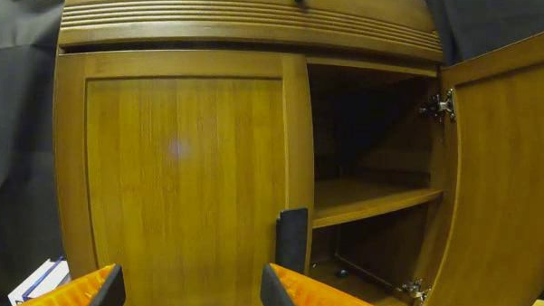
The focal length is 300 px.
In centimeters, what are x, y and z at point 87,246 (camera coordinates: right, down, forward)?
(-17.6, 11.2, 23.1)

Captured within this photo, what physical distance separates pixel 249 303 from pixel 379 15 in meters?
0.459

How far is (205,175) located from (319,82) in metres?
0.290

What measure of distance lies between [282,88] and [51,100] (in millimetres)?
549

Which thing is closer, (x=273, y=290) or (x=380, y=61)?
(x=273, y=290)

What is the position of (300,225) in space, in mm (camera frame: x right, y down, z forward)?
(32, 83, 284)

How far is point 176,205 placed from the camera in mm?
267

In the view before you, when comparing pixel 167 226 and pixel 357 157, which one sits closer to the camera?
pixel 167 226

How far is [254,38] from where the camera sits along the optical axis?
0.285 meters

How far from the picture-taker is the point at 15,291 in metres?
0.230

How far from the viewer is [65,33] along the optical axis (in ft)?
0.696

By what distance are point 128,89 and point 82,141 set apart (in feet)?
0.240

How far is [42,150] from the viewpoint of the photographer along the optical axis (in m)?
0.505

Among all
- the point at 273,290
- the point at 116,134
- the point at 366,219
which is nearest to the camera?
the point at 273,290

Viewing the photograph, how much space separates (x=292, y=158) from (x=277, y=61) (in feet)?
0.394

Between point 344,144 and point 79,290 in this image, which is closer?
point 79,290

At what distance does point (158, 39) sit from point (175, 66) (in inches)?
1.46

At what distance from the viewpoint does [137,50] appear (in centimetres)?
24.3

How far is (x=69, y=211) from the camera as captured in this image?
8.78 inches

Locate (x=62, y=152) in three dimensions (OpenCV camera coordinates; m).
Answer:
(-0.193, 0.002, 0.219)

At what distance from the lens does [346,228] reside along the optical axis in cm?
73.2

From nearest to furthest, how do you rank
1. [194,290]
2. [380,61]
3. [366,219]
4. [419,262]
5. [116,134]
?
[116,134] < [194,290] < [380,61] < [419,262] < [366,219]

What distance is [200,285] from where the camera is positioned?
28.0 centimetres
